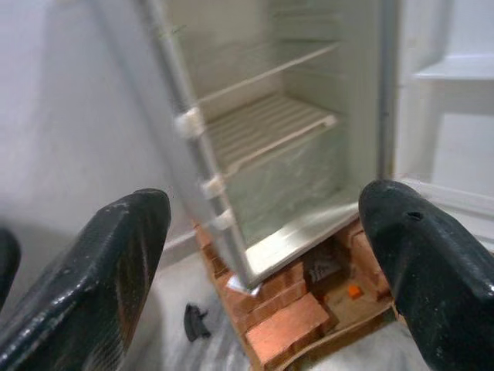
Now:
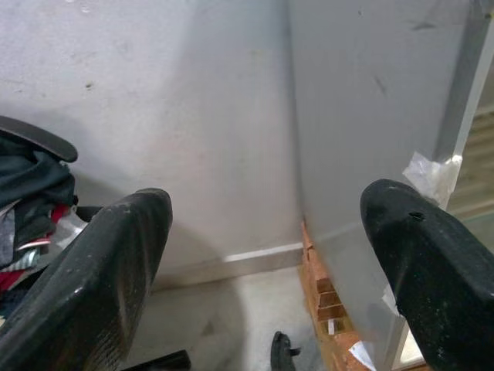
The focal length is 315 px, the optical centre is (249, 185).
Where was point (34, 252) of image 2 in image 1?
out of view
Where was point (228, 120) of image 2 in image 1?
[98, 136]
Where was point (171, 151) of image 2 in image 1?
[54, 172]
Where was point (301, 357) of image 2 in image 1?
[209, 317]
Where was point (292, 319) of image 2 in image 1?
[199, 292]
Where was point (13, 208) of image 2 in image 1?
out of view
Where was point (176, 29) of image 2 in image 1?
[30, 70]
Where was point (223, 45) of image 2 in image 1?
[75, 78]
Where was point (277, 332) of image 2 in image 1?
[187, 306]
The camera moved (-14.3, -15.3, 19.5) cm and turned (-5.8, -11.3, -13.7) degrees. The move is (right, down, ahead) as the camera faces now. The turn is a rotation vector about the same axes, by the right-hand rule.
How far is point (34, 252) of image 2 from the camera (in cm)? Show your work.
Match in image 1: out of view, so can't triangulate
Estimated depth ≈ 48.5 cm
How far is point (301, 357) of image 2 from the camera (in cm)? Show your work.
Match in image 1: (209, 317)
Lens distortion: small
With the camera's turn undone = (209, 317) rotated by (5.8, 11.3, 13.7) degrees = (246, 274)
Disparity in y = 274 − 357 = -83 px
Pixels from centre = 274 − 185 = 89 px
Depth = (focal length × move down − pixels from centre × move ahead) / disparity = (315 × (-15.3) − 89 × 19.5) / (-83) = (-4819.5 − 1735.5) / (-83) = -6555 / (-83) = 79.0 cm
